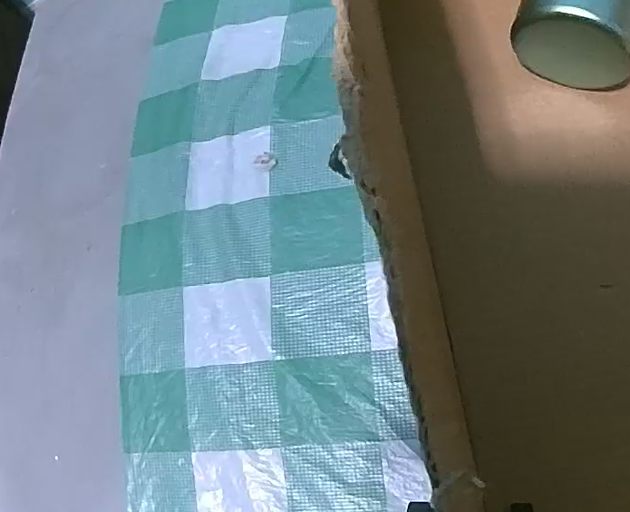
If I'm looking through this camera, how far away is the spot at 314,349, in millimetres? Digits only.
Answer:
186
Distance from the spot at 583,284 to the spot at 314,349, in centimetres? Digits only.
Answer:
9.2
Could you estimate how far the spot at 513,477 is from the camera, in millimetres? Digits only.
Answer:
155
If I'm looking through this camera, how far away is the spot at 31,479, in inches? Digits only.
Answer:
8.2
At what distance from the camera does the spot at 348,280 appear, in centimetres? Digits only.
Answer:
18.9
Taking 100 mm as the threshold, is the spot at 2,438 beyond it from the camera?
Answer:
Yep
